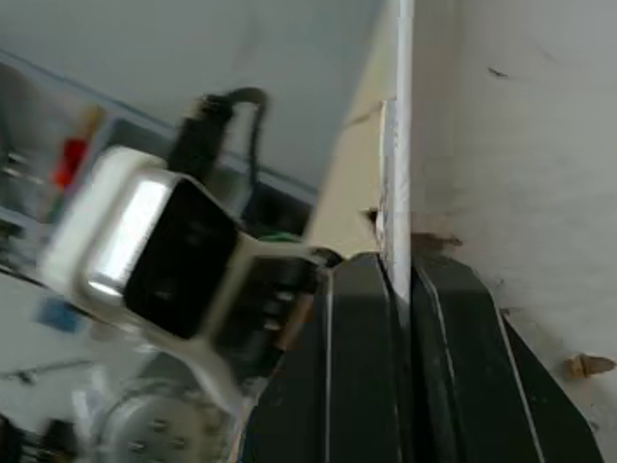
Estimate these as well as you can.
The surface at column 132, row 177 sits 20 centimeters from the camera.
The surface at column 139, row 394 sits 28 centimeters from the camera.
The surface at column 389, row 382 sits 6 centimeters from the camera.
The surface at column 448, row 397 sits 6 centimeters from the camera.
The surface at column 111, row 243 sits 19 centimeters from the camera.
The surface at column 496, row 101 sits 13 centimeters from the camera.
